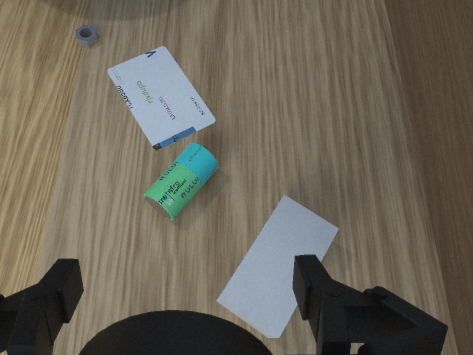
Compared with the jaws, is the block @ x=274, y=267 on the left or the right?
Right

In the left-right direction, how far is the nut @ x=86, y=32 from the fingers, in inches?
Left 3.7 in

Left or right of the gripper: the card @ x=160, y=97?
Left

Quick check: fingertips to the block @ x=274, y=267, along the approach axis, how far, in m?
0.063 m

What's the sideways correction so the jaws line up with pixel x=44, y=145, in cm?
Left 11.3 cm

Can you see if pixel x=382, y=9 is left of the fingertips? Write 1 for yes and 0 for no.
0

